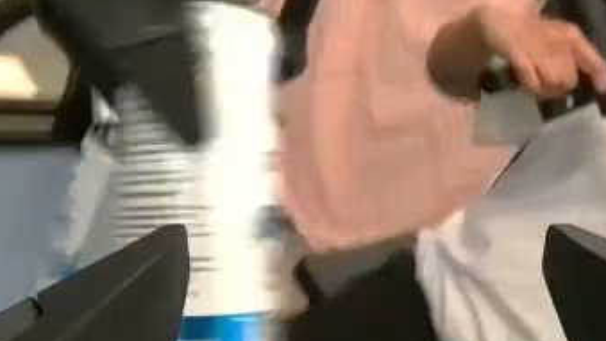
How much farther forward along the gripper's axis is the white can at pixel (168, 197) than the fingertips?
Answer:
0.07 m
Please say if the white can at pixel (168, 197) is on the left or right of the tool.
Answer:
left
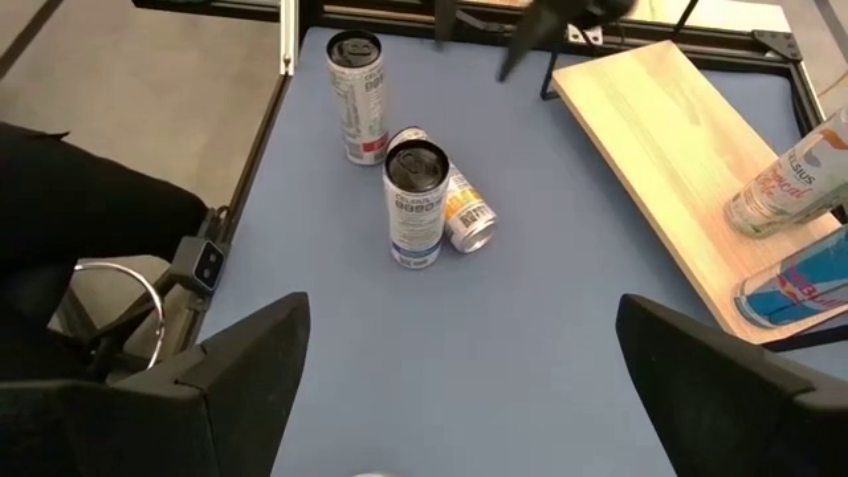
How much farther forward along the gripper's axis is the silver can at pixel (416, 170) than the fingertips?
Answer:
0.26 m
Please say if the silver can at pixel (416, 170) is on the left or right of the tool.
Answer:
left
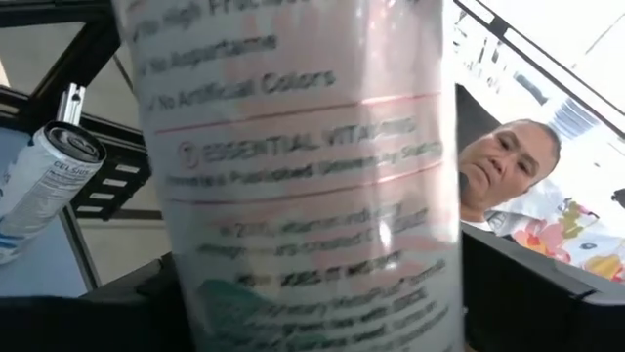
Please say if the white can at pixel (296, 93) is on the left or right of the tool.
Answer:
left
